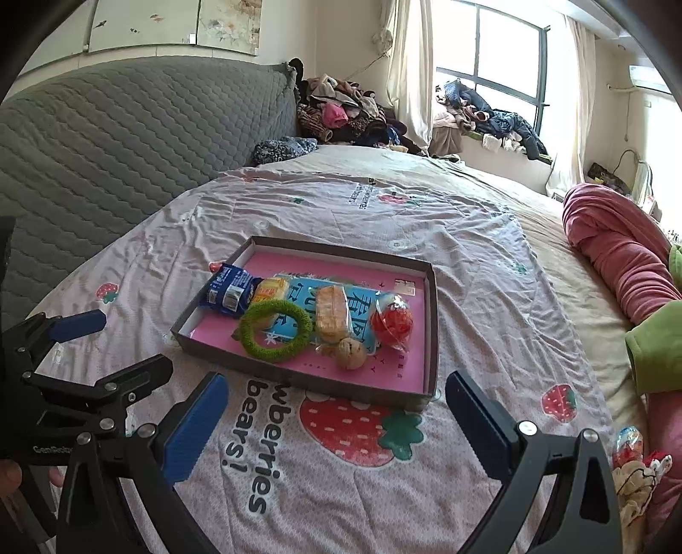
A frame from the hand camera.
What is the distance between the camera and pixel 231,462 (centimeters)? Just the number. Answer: 18.8
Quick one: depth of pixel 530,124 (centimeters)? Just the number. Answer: 188.7
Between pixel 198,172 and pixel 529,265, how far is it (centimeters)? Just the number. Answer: 106.1
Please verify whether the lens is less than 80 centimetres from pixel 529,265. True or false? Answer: true
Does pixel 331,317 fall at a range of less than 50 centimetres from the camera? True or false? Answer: true
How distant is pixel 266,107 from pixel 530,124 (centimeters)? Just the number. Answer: 289.2
